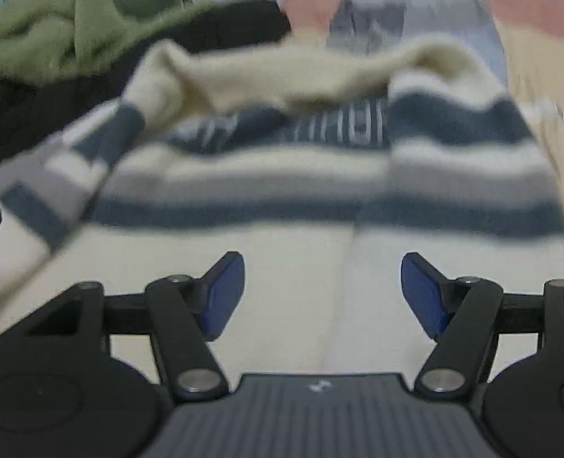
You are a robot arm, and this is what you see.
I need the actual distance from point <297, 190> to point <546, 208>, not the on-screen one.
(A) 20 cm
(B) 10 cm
(A)
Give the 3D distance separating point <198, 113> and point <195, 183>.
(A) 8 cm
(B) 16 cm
(B)
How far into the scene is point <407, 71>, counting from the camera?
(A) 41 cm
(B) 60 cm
(A)
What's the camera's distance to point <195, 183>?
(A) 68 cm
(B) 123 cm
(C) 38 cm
(C)
